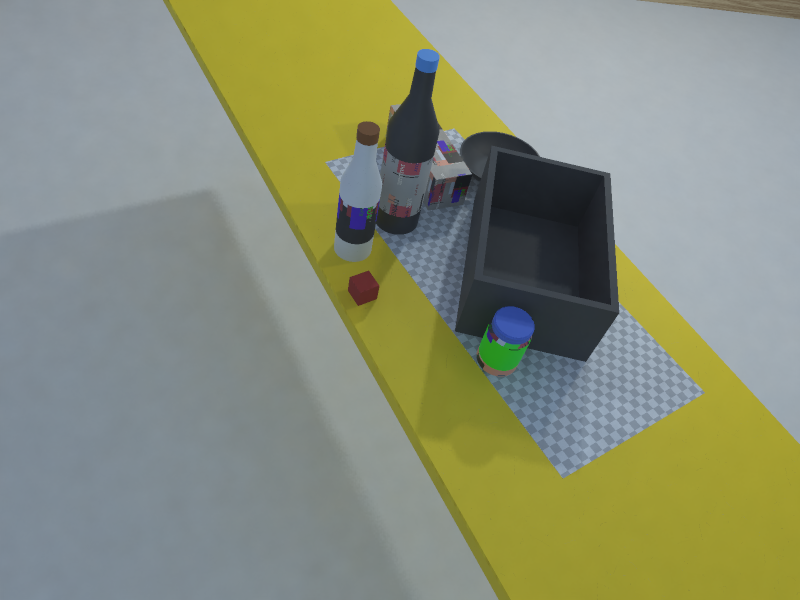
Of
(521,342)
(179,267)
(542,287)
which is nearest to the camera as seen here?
(521,342)

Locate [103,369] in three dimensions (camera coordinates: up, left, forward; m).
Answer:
(-0.162, 0.693, 1.490)

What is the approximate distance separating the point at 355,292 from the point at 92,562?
0.80 m

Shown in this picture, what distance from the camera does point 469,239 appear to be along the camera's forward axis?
105.1 centimetres

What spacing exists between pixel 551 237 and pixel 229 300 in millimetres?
913

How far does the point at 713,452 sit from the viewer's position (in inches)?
34.69

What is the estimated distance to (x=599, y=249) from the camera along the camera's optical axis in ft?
3.19

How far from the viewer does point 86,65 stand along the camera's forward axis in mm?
2199

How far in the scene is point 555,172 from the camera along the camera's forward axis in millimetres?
1050

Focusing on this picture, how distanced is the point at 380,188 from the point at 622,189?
1.55m

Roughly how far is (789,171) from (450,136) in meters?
1.84

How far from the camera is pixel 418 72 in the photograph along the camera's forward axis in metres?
0.85

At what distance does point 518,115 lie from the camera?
7.882 feet

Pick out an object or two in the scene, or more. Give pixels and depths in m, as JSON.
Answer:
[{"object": "jar", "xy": [505, 341], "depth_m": 0.842}, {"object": "block", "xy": [363, 288], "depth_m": 0.928}]

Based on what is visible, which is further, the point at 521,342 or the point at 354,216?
the point at 354,216

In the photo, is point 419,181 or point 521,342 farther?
point 419,181

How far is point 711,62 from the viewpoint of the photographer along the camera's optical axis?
2.90 metres

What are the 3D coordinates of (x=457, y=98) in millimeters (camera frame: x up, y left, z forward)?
(420, -120, 1330)
